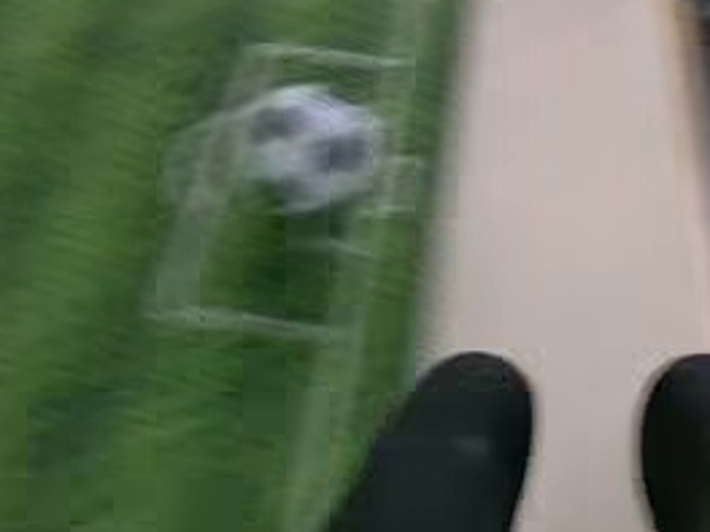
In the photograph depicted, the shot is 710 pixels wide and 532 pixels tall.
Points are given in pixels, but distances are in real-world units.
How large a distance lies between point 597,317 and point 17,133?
11.6 cm

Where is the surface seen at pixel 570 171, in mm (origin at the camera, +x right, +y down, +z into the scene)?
(43, -19, 211)

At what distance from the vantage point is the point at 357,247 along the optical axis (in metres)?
0.195

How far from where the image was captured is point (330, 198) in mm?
202

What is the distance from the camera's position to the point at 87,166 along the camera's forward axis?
210 mm

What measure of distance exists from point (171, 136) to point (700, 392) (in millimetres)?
147

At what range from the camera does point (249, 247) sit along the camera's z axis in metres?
0.195

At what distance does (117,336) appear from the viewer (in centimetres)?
18.1

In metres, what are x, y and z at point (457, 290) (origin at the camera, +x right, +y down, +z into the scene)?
(0.018, 0.004, 0.188)

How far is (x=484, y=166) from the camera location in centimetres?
21.2

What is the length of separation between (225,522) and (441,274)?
0.061 metres

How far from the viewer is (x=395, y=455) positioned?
0.080 meters

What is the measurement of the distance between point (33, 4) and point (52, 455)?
12.1 centimetres

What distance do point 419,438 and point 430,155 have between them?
0.136 metres

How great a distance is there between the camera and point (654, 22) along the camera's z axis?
248 mm

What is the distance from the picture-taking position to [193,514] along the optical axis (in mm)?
157

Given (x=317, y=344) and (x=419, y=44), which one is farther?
(x=419, y=44)

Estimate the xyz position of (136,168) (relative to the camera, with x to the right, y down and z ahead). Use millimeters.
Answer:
(-40, -18, 209)

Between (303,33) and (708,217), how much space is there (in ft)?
0.318
